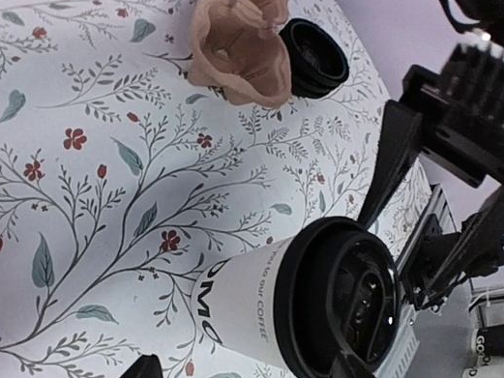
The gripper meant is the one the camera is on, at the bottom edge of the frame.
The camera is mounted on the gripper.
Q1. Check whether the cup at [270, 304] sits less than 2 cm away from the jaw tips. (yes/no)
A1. no

